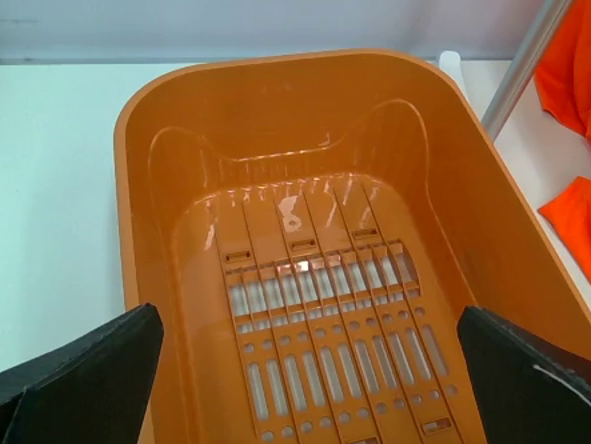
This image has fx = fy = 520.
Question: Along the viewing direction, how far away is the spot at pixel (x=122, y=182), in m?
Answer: Somewhere near 0.357 m.

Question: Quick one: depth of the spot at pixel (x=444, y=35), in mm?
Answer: Roughly 716 mm from the viewpoint.

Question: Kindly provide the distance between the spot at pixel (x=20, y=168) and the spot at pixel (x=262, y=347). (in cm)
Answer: 33.6 cm

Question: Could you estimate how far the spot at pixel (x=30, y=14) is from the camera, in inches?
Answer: 25.4 in, roughly.

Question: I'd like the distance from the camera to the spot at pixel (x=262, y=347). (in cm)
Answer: Around 44.6 cm.

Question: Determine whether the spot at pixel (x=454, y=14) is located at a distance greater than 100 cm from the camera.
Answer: no

